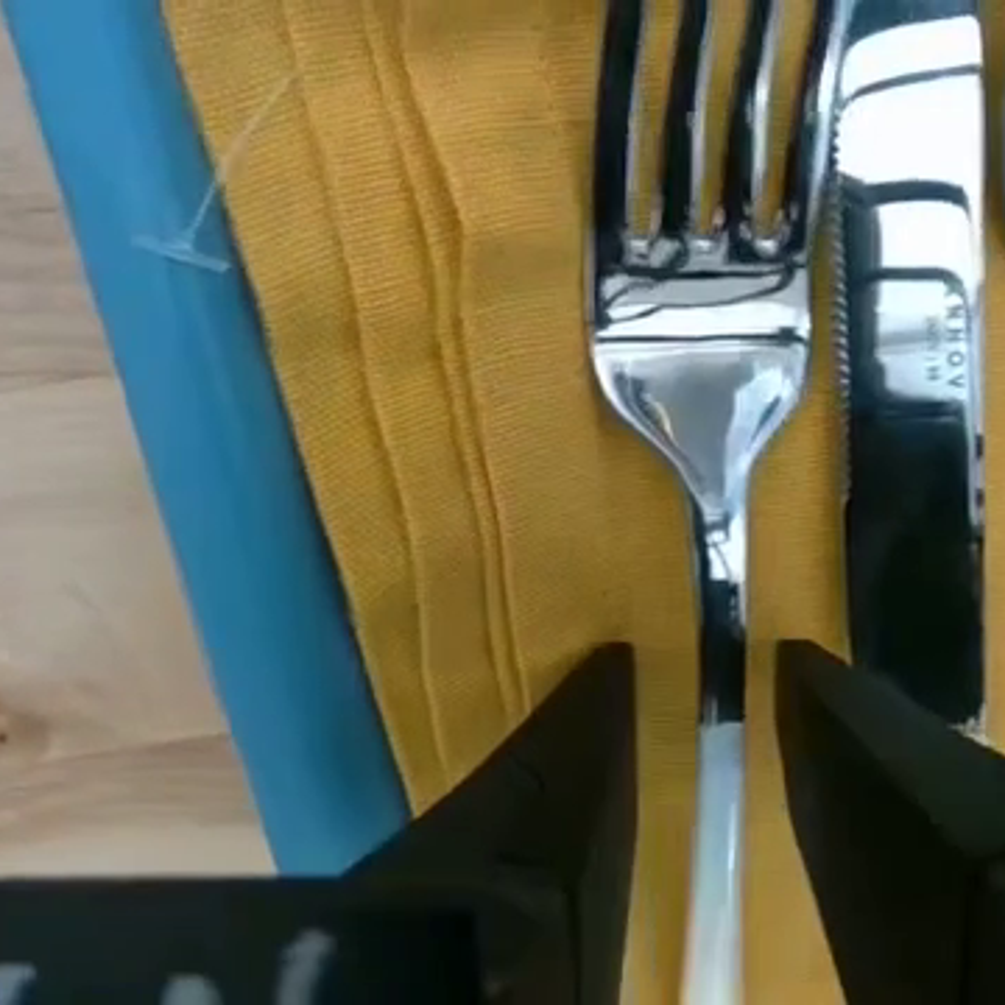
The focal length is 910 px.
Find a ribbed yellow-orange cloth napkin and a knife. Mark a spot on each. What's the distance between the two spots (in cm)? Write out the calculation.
Ribbed yellow-orange cloth napkin: pixel (411, 364), depth ≈ 9.8 cm
Knife: pixel (908, 333), depth ≈ 10.0 cm
Gap across the image ≈ 5.5 cm
Depth gap = 10.0 − 9.8 = 0.2 cm
Distance = √(gap across the image² + depth gap²) = √(5.5² + 0.2²) = 5.5 cm
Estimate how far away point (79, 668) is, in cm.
11.8
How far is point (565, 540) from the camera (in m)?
0.103
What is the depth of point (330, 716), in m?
0.110
